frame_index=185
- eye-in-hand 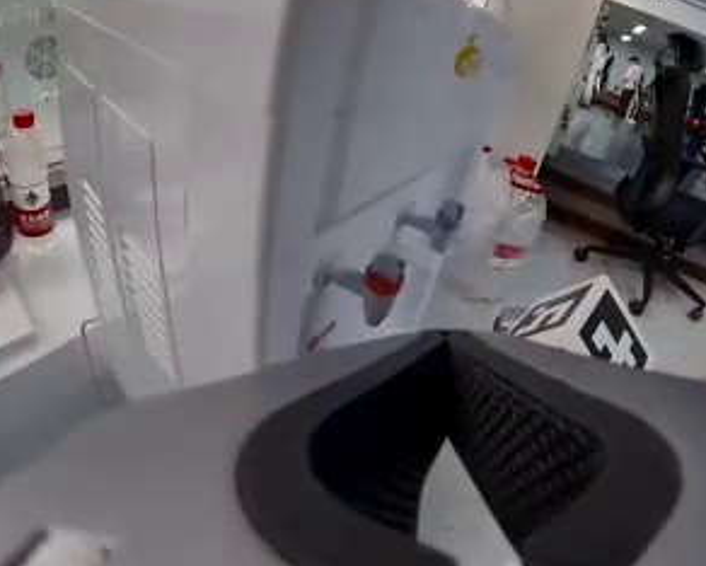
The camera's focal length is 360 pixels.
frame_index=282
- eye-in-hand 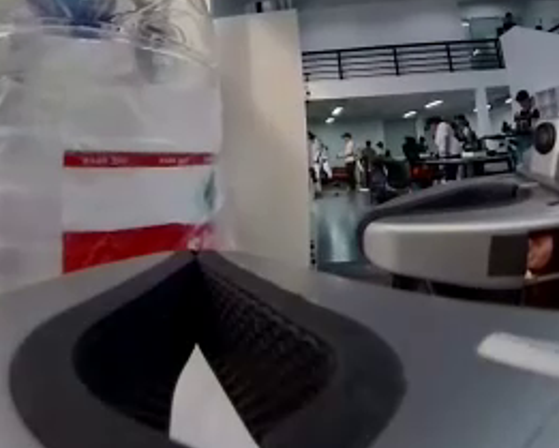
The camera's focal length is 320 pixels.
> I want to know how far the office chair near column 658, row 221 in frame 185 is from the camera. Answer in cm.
roughly 118.6 cm
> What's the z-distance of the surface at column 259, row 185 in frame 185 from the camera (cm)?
roughly 12.8 cm
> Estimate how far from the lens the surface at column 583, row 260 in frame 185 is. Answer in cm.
roughly 156.5 cm
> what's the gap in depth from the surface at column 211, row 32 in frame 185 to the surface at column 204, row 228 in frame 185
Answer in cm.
roughly 5.5 cm
